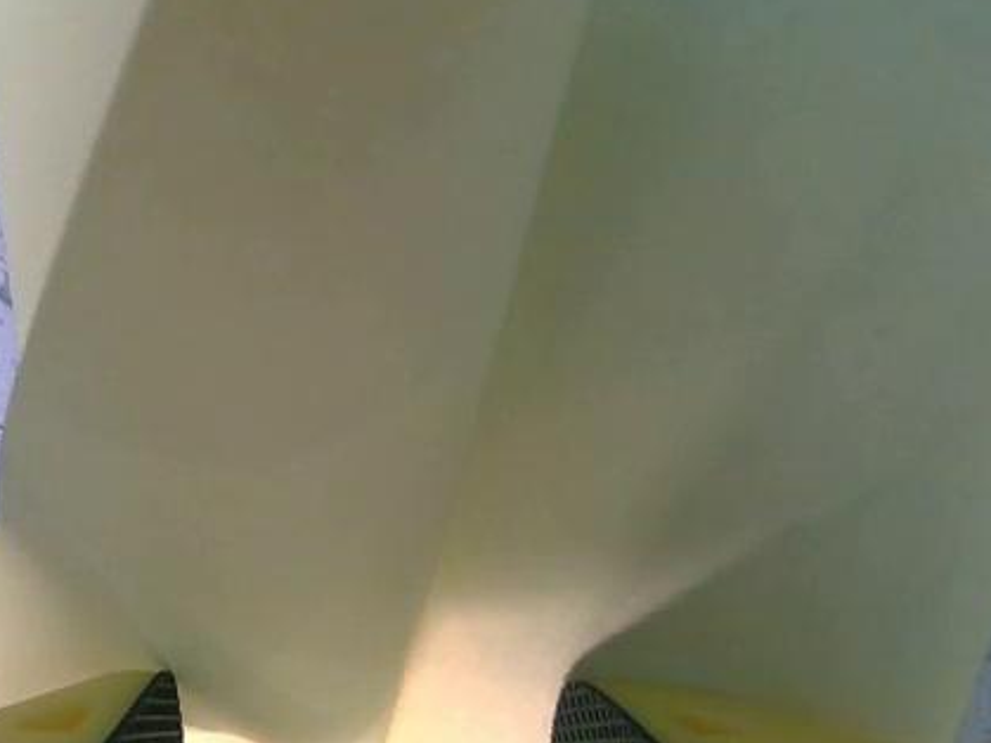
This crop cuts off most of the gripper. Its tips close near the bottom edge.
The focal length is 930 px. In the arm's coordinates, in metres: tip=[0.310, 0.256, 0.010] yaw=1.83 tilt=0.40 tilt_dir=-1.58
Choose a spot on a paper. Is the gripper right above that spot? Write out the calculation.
Paper: at (391, 273)
Spot straight below the gripper: (400, 690)
Gap right in the picture ~ 0.000 m
Gap up in the picture ~ 0.046 m
Picture right, in the arm's axes = (cos(yaw), sin(yaw)) = (cos(1.83), sin(1.83)) = (-0.256, 0.967)
Picture up, in the arm's axes = (-sin(yaw), cos(yaw)) = (-0.967, -0.256)
Move = gap right * picture right + gap up * picture up = 0.000 * (-0.256, 0.967) + 0.046 * (-0.967, -0.256) = (-0.044, -0.012) m
Goal = tip + move = (0.310, 0.256) + (-0.044, -0.012) = (0.266, 0.244) m
Length of the move = sqrt((-0.044)**2 + (-0.012)**2) = 0.046 m
Lined up (within 0.02 m)? 0.046 >= 0.02, so no
